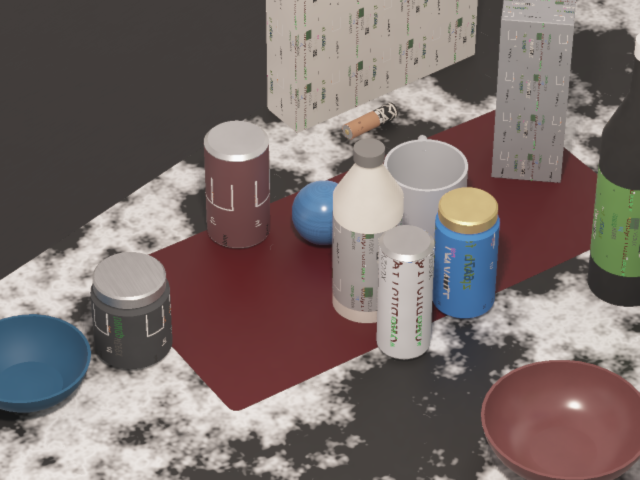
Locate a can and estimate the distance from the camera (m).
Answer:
(237,184), 2.373 m

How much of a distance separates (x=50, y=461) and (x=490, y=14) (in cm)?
86.2

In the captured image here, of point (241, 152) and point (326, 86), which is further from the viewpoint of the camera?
point (326, 86)

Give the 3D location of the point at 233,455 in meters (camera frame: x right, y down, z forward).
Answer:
(-0.081, 0.202, 2.204)

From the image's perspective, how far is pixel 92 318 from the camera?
2.284 meters

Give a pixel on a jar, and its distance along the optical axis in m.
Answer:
(131, 310), 2.242 m

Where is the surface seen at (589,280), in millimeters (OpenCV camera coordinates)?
(273, 41, 2383)

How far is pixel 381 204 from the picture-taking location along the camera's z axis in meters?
2.258

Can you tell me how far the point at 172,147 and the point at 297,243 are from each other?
1488mm

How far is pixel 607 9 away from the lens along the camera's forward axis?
2768 millimetres

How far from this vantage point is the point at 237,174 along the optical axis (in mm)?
2365

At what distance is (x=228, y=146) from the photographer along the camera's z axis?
2.366 metres

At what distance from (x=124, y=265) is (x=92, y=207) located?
1.527 meters

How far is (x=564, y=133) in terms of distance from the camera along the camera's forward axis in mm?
2473

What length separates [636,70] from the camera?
2.214 m

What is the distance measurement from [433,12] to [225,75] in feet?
4.833

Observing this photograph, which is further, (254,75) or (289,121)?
(254,75)

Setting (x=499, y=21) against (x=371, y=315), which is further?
(x=499, y=21)

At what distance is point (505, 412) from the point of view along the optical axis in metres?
2.220
